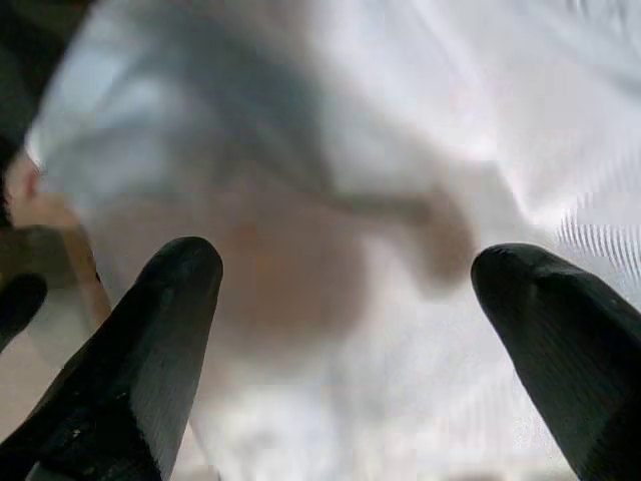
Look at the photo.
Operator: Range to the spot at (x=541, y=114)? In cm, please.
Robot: 12.8
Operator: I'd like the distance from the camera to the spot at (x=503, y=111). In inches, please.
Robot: 5.0
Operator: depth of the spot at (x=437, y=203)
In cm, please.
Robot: 12.8
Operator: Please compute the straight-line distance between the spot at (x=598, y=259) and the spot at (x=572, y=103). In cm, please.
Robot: 5.1
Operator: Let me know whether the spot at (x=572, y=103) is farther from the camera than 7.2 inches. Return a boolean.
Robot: false
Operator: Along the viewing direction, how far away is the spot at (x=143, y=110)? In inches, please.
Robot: 5.8
